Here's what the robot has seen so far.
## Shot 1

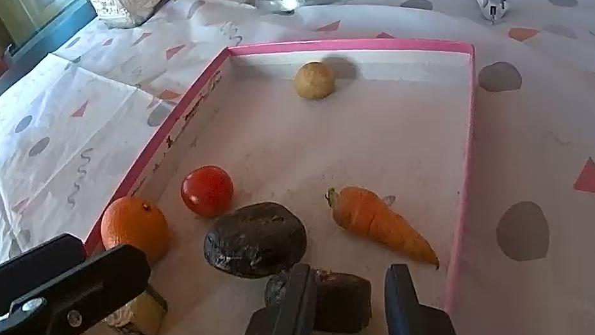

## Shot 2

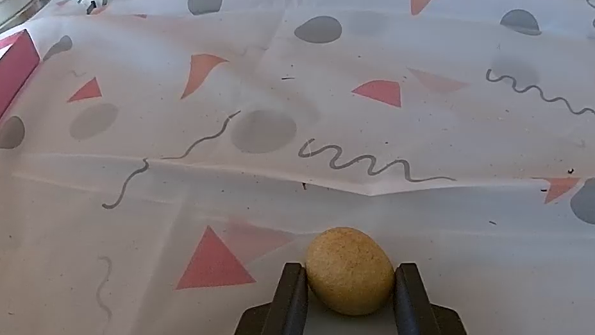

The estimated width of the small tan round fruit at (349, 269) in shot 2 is 0.029 m.
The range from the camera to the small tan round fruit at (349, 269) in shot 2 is 0.111 m.
